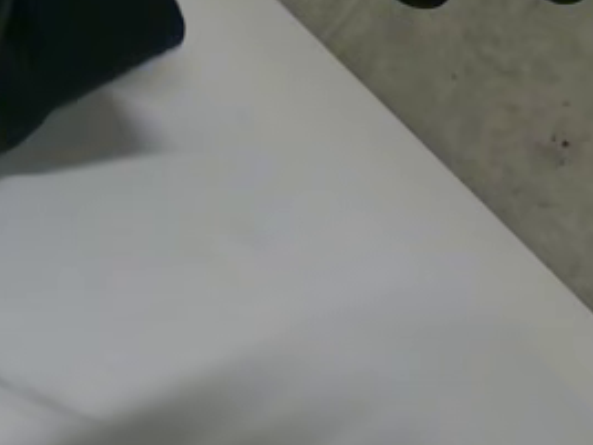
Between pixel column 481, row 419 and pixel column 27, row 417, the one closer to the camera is pixel column 27, row 417.
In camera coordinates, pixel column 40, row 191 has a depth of thirty-one centimetres.
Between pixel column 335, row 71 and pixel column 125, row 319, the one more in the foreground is pixel column 125, row 319.
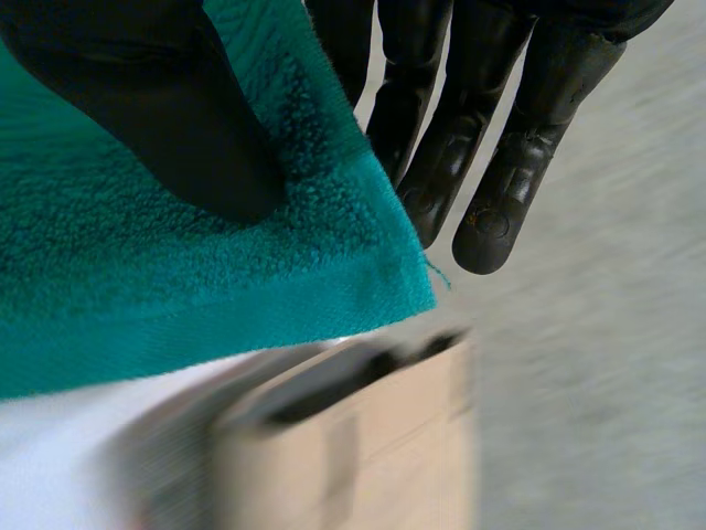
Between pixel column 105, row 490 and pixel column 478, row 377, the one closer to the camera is pixel column 105, row 490.
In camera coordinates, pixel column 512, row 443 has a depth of sixty centimetres.
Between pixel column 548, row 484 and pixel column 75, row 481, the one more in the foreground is pixel column 75, row 481.
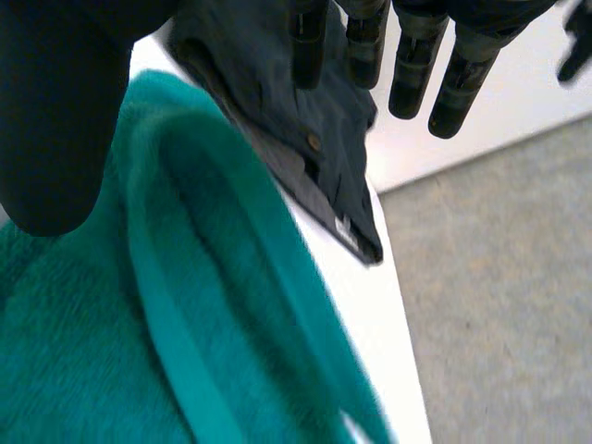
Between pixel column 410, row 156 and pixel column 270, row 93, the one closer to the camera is pixel column 270, row 93.
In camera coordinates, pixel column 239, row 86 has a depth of thirty-two centimetres.
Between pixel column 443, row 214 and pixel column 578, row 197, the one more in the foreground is pixel column 578, row 197.
